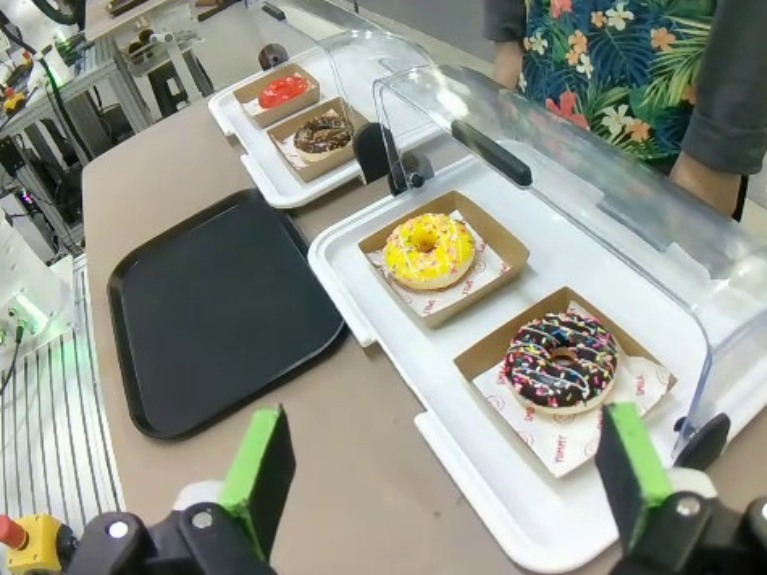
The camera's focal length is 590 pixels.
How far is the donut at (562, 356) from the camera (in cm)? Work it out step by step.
Physical size ≈ 8.6 cm
Edges: (504, 364), (616, 364)
Size in the image = 616 - 504 = 112 px
Depth = focal length · physical size / size in the image = 590 · 8.6 / 112 = 45.3 cm
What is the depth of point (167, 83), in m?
2.123
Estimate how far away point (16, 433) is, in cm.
65.1
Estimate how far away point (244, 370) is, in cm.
56.3
